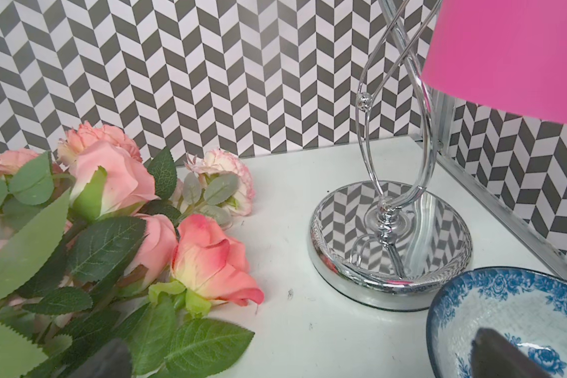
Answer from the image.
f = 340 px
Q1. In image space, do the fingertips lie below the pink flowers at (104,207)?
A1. yes

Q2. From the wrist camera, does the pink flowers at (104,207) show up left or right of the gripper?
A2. left

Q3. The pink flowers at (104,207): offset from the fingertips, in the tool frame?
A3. left 124mm, then down 55mm, then forward 143mm

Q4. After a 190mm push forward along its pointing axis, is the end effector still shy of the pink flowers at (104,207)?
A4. no

